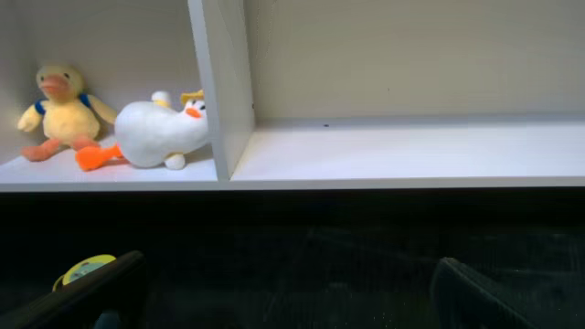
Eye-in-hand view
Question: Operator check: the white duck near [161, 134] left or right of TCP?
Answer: Left for the white duck near [161, 134].

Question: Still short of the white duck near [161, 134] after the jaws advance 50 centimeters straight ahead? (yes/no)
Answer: no

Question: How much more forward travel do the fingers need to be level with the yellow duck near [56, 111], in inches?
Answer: The yellow duck near [56, 111]: 12.0 inches.

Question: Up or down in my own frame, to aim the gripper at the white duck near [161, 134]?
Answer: To aim directly at the white duck near [161, 134], the end effector must shift, in its own frame, down.

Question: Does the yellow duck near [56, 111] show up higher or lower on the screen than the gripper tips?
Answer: In the image, the yellow duck near [56, 111] appears higher than the gripper tips.

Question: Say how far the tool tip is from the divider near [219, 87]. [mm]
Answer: Distance is 232 millimeters.

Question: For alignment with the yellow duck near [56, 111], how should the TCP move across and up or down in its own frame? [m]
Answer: The gripper should go 0.318 meters to the left and 0.049 meters down.

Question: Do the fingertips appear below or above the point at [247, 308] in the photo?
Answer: The fingertips appear above the point at [247, 308] in the photo.

